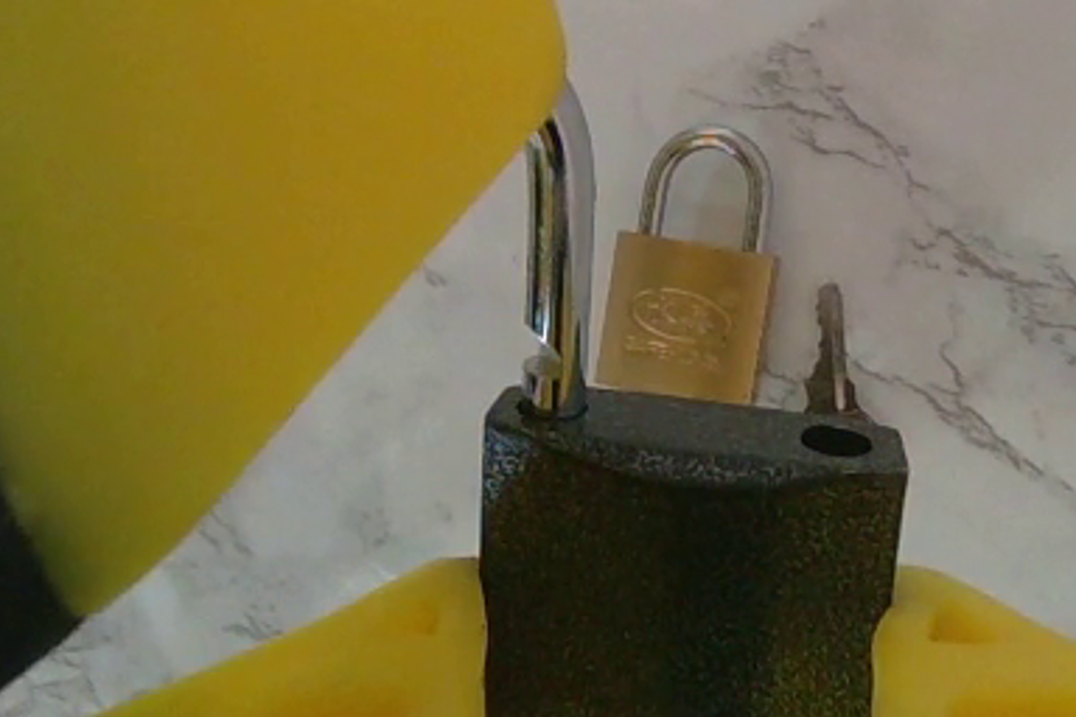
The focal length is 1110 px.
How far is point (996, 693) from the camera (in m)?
0.071
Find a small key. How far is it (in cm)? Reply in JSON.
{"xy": [828, 385], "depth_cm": 16.5}
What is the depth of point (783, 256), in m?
0.170
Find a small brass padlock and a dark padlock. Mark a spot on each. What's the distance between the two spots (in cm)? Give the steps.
Small brass padlock: at (685, 320), depth ≈ 16.4 cm
Dark padlock: at (685, 553), depth ≈ 7.8 cm
Offset across the image ≈ 0.8 cm
Depth offset = 16.4 - 7.8 = 8.6 cm
Total distance = sqrt(offset across the image^2 + depth offset^2) = sqrt(0.8^2 + 8.6^2) = 8.6 cm
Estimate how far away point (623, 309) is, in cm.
16.7
